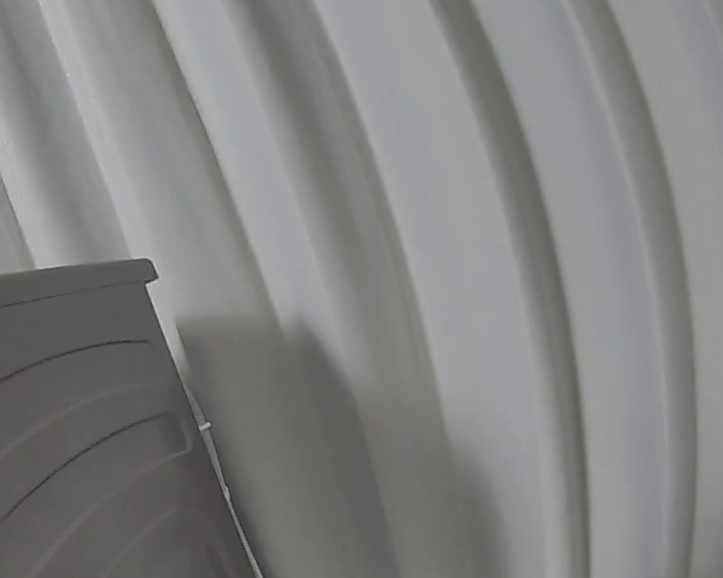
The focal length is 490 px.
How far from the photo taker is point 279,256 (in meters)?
0.71

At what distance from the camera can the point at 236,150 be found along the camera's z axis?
0.70m

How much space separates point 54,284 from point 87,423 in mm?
130

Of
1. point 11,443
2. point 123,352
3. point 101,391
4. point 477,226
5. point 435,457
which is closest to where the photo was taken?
point 11,443

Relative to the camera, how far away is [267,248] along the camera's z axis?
727 millimetres

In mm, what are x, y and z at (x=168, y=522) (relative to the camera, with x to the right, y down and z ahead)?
(-184, 223, 409)

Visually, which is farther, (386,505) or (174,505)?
(386,505)

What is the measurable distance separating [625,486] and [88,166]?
990 mm

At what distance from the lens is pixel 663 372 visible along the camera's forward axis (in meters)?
0.61

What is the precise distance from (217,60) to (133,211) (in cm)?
25.1

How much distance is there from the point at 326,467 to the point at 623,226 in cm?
55.4

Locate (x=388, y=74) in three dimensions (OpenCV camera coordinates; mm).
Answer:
(44, -291, 677)

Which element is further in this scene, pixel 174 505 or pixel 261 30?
pixel 261 30

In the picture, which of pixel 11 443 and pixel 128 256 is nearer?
pixel 11 443

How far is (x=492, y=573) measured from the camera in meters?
0.74

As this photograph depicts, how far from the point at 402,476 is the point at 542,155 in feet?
1.59

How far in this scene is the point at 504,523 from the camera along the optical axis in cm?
71.1

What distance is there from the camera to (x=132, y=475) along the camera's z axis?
0.39 meters

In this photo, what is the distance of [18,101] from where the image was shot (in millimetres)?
709

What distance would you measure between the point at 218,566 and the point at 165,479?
12.9cm

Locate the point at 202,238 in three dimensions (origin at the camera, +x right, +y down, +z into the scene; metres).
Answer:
(-0.232, -0.083, 0.719)

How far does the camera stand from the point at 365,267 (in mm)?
695

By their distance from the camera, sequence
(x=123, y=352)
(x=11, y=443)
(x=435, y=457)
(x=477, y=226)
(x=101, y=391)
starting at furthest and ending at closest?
(x=435, y=457)
(x=477, y=226)
(x=123, y=352)
(x=101, y=391)
(x=11, y=443)
